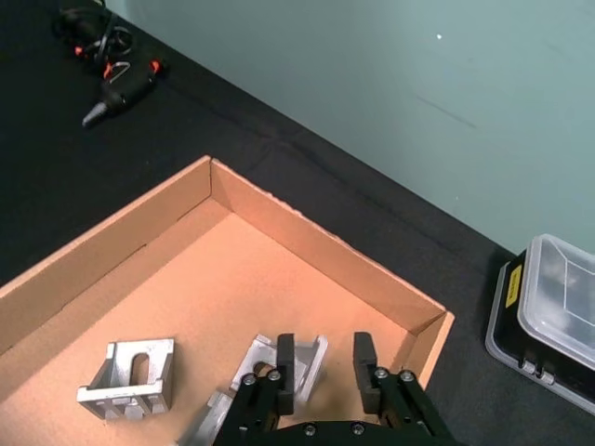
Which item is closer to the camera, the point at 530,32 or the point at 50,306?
the point at 50,306

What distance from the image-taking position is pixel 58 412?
185 mm

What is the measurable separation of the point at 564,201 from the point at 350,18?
0.418m

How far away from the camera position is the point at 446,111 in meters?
0.552

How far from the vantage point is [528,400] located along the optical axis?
239mm

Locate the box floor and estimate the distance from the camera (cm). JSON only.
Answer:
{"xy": [333, 395], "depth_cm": 21.6}

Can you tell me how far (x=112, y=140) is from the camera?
31.5cm

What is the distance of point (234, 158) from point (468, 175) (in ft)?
1.386

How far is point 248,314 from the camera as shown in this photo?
237 millimetres

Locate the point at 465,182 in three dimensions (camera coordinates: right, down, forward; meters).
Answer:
(0.277, -0.068, 0.600)

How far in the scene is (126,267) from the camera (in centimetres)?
24.1

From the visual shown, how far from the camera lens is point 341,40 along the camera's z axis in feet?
1.933

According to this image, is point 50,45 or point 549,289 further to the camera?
point 50,45

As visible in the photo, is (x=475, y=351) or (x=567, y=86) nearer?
(x=475, y=351)

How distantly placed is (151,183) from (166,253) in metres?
0.071

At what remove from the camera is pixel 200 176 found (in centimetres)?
26.7

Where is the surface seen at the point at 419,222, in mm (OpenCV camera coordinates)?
(109, -1, 323)

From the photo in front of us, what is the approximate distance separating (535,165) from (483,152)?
0.231 ft
